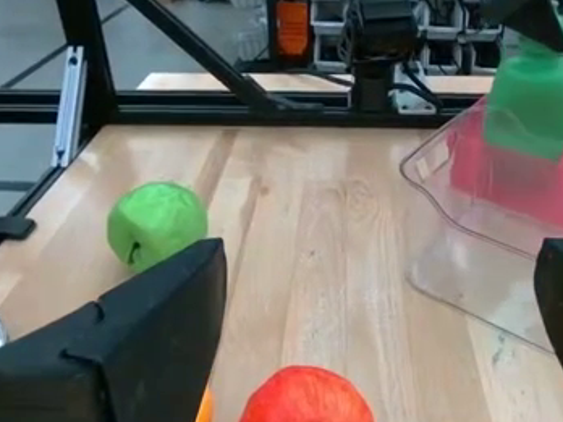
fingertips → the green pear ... 0.34 m
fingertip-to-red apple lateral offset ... left 0.02 m
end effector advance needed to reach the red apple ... 0.10 m
